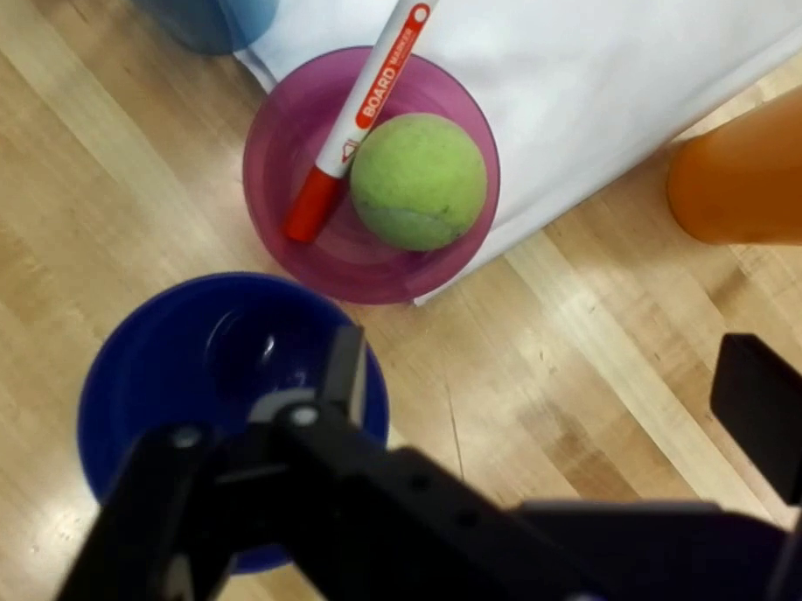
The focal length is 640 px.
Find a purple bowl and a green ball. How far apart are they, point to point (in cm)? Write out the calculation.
Purple bowl: pixel (350, 267), depth ≈ 31.3 cm
Green ball: pixel (420, 171), depth ≈ 28.1 cm
Gap in the image plane ≈ 5.4 cm
Depth gap = 31.3 − 28.1 = 3.2 cm
Distance = √(gap in the image plane² + depth gap²) = √(5.4² + 3.2²) = 6.3 cm
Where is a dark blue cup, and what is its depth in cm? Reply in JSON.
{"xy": [213, 7], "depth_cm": 26.9}
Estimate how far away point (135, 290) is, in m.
0.333
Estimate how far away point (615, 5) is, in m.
0.362
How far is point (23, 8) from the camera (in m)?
0.324
